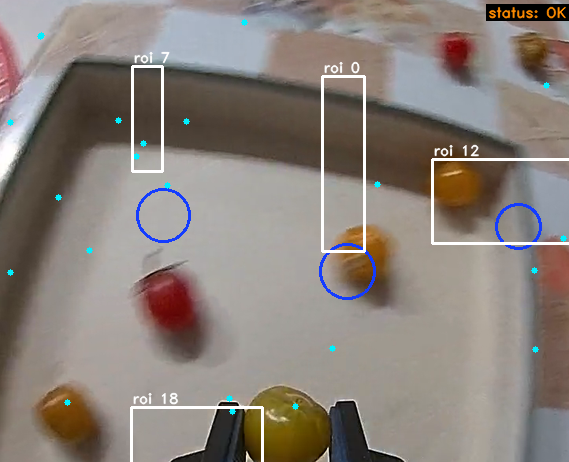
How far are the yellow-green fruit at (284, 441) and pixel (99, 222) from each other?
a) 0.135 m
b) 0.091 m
a
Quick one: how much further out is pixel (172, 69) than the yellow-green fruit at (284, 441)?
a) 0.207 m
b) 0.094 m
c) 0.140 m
b
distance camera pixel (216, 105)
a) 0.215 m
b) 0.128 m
a
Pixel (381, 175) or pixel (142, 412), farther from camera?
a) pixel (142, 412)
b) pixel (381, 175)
b
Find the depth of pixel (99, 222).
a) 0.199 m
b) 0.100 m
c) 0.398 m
a
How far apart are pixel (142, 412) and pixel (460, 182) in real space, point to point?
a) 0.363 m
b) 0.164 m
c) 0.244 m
b
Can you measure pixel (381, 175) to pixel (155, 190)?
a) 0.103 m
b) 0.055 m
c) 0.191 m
a
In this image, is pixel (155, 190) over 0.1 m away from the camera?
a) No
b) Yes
b
